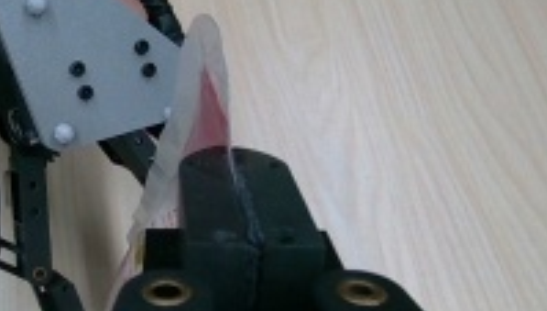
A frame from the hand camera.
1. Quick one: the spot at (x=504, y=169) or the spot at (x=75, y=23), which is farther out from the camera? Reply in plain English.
The spot at (x=504, y=169) is further away.
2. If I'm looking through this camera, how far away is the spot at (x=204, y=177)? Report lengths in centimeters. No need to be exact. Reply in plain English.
About 10 centimeters from the camera.
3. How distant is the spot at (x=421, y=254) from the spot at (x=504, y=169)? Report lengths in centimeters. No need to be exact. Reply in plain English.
Close to 9 centimeters.
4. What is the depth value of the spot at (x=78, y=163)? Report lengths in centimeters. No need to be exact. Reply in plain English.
I'd say 32 centimeters.
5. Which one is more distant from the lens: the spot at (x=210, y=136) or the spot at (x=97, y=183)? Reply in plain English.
The spot at (x=97, y=183).
